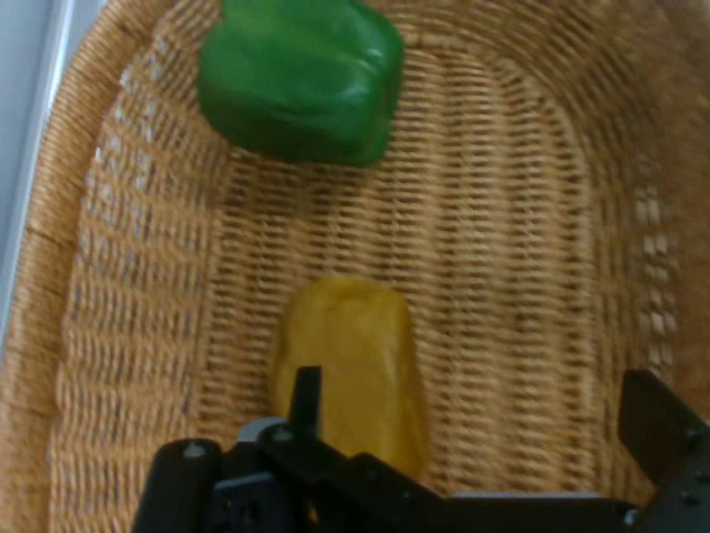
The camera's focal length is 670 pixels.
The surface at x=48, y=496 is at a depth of 24.6 centimetres.
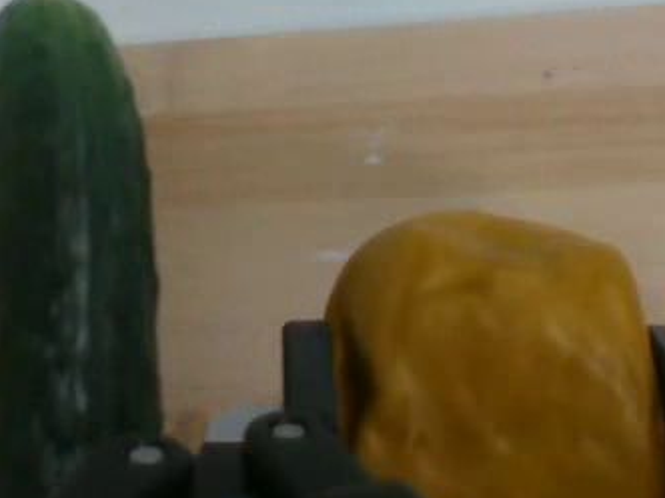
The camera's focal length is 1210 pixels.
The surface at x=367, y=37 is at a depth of 28.4 centimetres.
